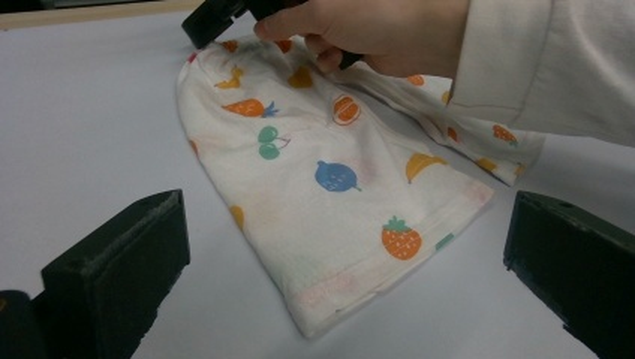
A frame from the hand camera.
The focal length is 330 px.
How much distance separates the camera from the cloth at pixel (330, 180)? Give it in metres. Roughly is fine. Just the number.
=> 0.21
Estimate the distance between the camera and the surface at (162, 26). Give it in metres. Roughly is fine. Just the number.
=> 0.34
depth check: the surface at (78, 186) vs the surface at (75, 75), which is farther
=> surface at (75, 75)
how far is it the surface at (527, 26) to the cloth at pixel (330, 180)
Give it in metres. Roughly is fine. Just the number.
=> 0.14
